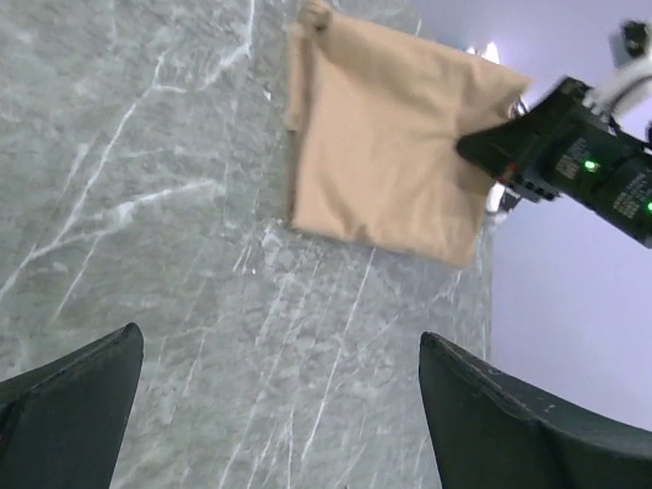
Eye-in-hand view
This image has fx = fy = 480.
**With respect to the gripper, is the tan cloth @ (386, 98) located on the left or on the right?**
Right, judging by the image.

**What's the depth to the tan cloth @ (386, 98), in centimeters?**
Maybe 47.0 cm.

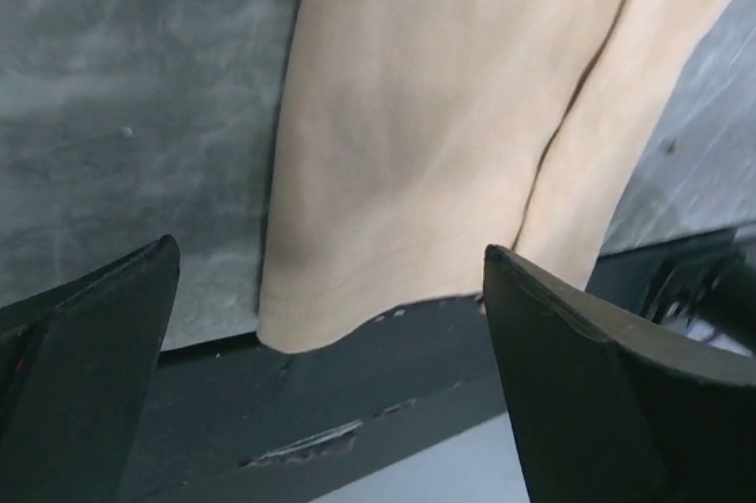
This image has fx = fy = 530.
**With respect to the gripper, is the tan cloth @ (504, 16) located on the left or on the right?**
Right, judging by the image.

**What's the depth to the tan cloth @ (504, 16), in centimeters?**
Maybe 18.7 cm.

